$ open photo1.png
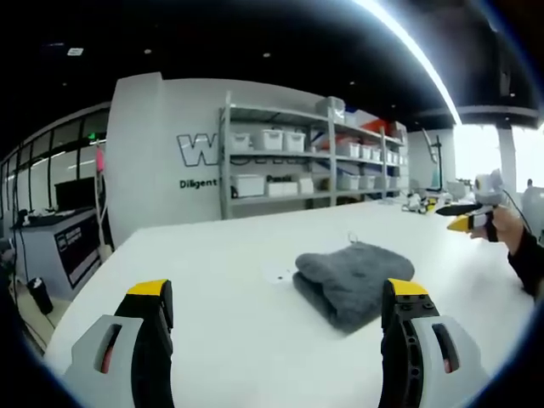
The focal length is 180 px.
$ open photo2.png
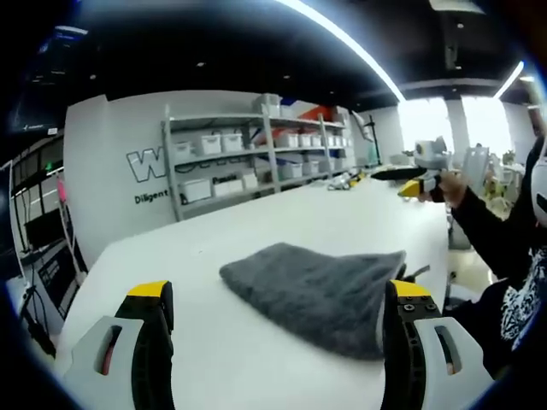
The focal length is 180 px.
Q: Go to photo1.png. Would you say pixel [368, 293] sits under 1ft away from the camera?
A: Yes
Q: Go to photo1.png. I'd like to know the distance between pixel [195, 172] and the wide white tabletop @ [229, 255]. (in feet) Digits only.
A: 6.9
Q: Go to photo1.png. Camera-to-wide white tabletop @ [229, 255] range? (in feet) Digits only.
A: 1.5
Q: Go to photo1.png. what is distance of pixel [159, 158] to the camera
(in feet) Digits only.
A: 6.5
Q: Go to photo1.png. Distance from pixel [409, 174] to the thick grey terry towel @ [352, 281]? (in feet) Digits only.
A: 19.6
